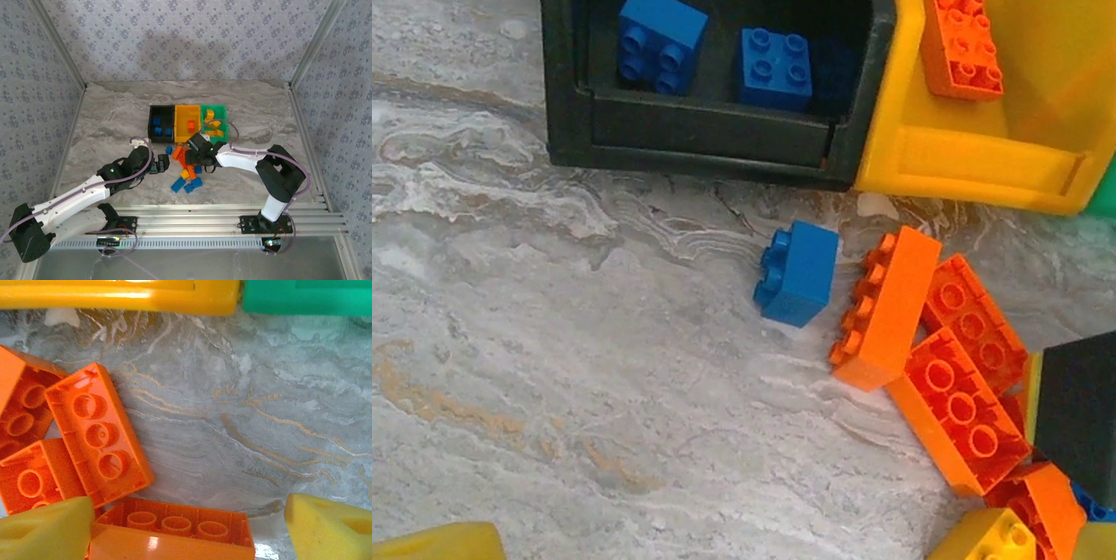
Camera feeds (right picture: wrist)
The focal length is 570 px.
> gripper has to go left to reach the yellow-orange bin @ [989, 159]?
nope
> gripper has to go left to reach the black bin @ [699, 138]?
yep
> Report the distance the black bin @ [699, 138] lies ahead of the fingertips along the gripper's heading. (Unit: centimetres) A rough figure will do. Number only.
16
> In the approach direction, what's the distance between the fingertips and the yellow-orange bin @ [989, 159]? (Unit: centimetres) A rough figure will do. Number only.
19
